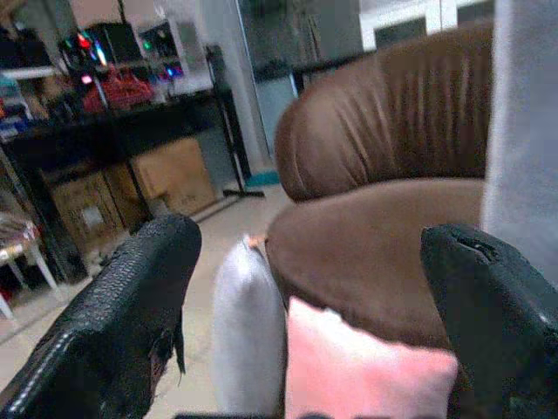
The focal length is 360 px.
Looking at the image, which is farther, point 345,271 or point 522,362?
point 345,271

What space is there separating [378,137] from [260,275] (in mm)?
491

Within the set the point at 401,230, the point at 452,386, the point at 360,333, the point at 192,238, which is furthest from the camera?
the point at 401,230

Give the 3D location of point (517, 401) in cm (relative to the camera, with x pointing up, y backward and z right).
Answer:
(-3.5, -6.4, 4.3)

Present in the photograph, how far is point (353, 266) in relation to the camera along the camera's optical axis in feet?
1.898

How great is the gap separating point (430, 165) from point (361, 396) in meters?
0.614

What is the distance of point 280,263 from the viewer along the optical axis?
69.9cm

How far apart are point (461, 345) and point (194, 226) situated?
7.4cm

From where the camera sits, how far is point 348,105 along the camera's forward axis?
0.912 meters

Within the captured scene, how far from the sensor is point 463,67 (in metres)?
0.817

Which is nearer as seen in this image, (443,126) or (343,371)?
(343,371)

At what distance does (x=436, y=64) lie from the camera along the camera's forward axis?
33.72 inches

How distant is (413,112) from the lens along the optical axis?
34.50 inches

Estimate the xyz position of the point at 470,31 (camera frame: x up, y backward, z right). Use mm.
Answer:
(419, -835, 447)

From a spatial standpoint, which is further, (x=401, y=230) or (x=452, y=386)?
(x=401, y=230)

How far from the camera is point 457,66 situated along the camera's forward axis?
2.714ft

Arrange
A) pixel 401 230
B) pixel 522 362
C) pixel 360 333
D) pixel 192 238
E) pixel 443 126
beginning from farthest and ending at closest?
pixel 443 126 → pixel 401 230 → pixel 360 333 → pixel 192 238 → pixel 522 362

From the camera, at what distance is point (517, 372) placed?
64mm

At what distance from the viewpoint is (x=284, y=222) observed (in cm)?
81.0

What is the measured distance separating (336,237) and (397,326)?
0.202 meters

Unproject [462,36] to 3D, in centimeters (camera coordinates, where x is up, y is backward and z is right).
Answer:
(41.3, -84.2, 43.2)

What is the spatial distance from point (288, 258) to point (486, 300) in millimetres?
618

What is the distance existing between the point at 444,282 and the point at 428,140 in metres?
0.860
